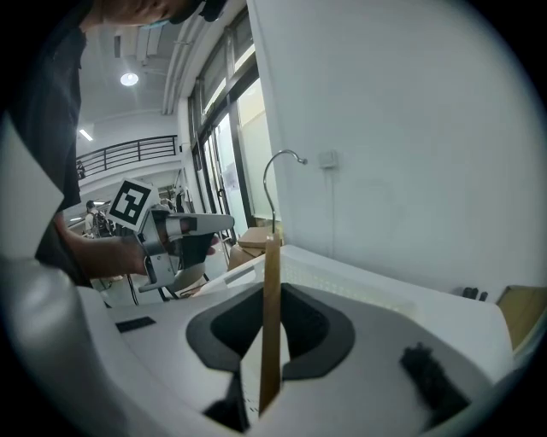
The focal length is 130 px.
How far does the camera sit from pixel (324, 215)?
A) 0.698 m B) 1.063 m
A
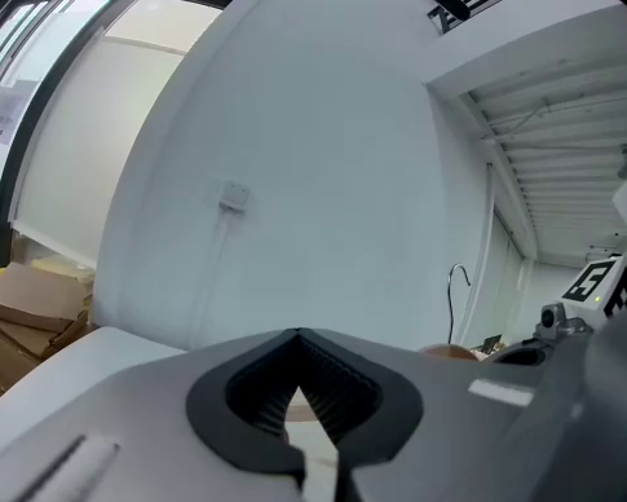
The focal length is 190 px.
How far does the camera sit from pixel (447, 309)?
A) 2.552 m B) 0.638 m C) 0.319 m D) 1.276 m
D
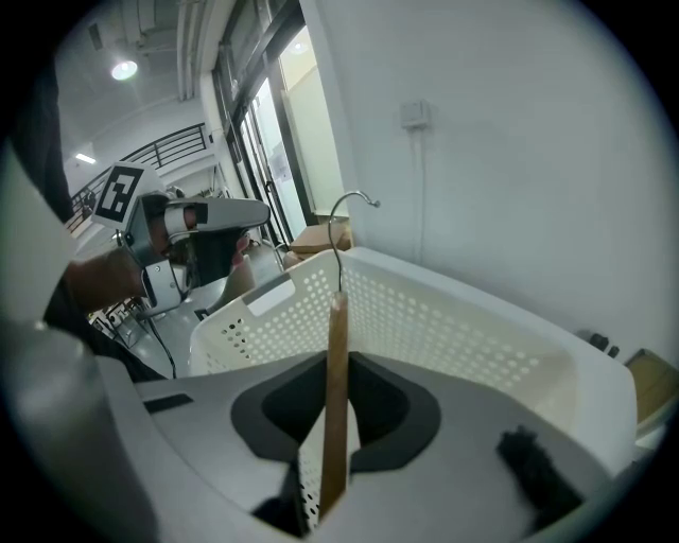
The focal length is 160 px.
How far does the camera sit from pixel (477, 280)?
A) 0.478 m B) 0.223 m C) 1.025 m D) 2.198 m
A
